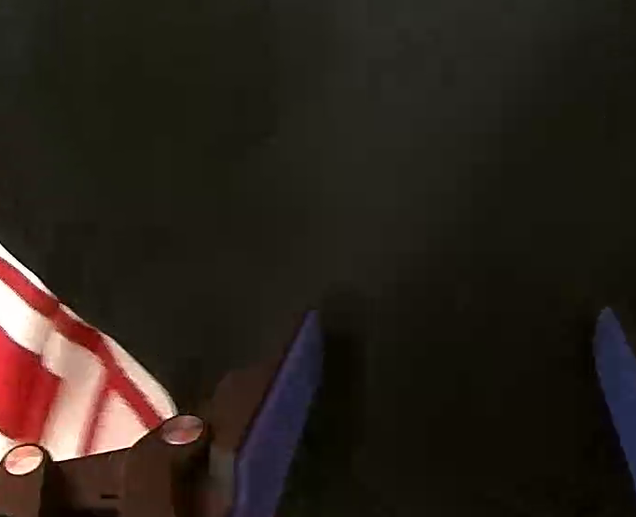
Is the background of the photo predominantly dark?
Yes, the background is predominantly dark.
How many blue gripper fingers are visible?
Two blue gripper fingers.
Distance from camera to the surface at (369,202) minus distance to the surface at (287,396): what is it in centimetres? Number only.
3.5
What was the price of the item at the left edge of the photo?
The price of that item cannot be determined from the photo.
Which object has the greater depth, the surface at (215,429) or the surface at (569,161)?
surface at (569,161)
